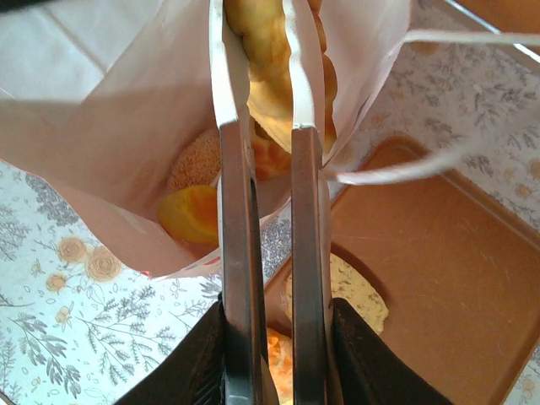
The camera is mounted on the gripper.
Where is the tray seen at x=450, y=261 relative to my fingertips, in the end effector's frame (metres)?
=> 0.205 m to the right, 0.156 m down, 0.237 m forward
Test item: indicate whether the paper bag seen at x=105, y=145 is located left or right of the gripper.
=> left
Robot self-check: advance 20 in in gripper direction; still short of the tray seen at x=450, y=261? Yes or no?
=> no
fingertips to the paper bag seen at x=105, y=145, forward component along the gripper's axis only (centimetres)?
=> 14.3 cm
